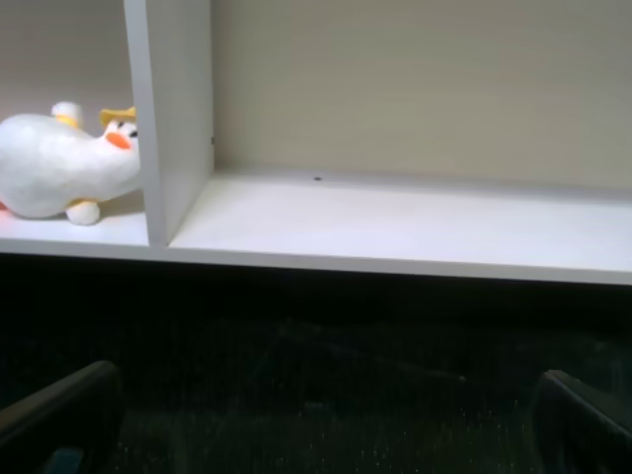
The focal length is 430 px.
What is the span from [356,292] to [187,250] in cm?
20.2

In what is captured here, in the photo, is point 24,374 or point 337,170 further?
point 337,170

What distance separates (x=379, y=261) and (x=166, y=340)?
199mm

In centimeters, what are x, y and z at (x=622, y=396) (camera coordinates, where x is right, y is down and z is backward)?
(25.9, 13.5, -35.2)

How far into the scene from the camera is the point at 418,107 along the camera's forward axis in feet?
1.588

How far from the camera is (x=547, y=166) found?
20.21 inches

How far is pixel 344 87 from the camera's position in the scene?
47.5 centimetres

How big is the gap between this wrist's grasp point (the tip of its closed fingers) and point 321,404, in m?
0.248

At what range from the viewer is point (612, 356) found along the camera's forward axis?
39.6cm

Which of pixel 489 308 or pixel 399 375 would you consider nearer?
pixel 399 375

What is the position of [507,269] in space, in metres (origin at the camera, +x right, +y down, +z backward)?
(0.153, 0.026, -0.339)

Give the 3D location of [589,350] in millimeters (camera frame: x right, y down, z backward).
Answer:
(262, 109, -402)

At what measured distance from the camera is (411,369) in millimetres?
365

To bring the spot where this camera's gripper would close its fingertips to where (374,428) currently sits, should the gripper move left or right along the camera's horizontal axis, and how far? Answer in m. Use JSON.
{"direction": "right", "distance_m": 0.040}

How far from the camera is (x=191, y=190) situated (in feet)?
1.267

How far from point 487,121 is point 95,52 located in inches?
16.79

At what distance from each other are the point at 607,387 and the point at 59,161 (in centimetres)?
47.8

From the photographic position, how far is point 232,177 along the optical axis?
47.3 cm

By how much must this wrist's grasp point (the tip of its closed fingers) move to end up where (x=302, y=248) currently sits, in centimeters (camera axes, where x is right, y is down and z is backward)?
(-1.4, -2.3, -24.0)

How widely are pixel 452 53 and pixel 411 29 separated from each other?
5.1 centimetres

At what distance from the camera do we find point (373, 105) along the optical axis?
48.4 cm

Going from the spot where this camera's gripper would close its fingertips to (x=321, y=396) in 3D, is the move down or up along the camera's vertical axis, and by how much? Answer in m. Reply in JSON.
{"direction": "down", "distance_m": 0.093}

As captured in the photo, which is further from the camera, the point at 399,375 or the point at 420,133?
the point at 420,133

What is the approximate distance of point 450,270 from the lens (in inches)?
13.36

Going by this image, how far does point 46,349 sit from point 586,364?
1.530ft
